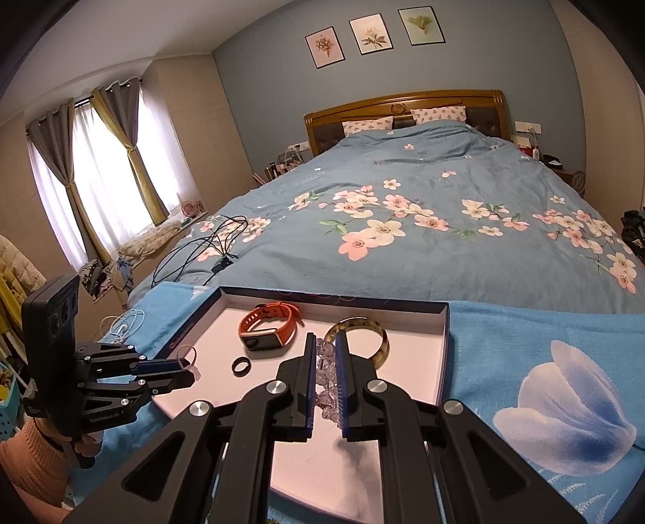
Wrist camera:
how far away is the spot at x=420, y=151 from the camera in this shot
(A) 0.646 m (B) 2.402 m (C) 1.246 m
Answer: C
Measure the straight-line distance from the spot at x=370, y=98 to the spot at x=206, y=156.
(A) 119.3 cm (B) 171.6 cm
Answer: B
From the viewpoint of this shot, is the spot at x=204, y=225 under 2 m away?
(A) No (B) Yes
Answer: B
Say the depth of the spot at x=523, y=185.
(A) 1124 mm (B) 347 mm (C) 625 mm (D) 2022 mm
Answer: C
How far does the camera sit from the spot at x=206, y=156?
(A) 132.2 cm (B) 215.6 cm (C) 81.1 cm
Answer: B
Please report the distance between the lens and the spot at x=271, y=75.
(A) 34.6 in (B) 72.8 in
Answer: B
